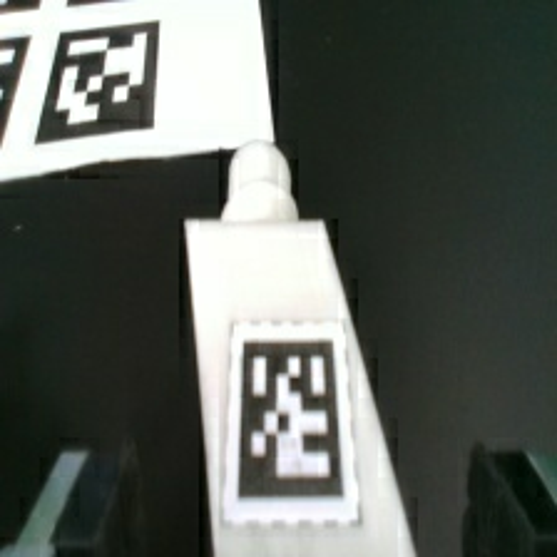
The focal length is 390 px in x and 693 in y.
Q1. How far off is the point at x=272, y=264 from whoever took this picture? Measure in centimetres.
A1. 9.4cm

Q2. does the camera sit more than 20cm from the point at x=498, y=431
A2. nope

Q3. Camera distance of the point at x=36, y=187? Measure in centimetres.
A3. 15.3cm

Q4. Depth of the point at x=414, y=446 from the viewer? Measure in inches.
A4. 4.5in

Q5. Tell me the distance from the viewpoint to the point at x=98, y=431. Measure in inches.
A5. 4.5in

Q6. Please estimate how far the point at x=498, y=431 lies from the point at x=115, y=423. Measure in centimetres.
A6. 11.3cm

